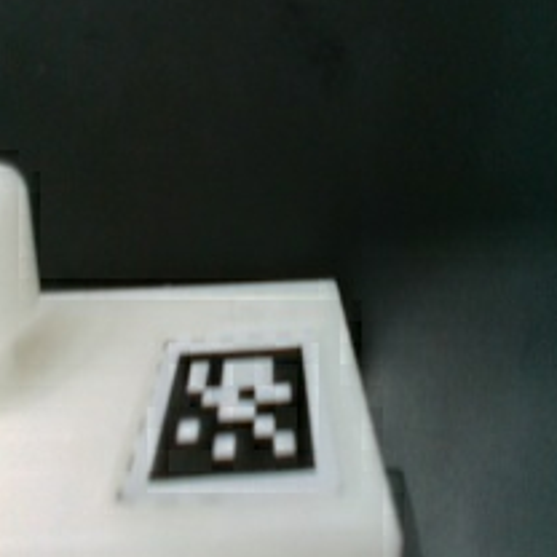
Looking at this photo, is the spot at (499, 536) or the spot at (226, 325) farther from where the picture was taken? the spot at (499, 536)
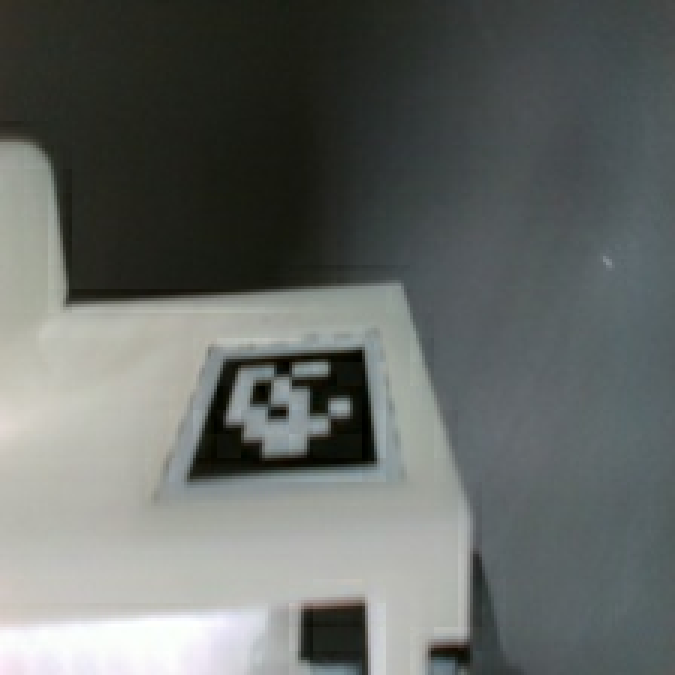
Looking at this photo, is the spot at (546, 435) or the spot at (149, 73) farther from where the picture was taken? the spot at (546, 435)
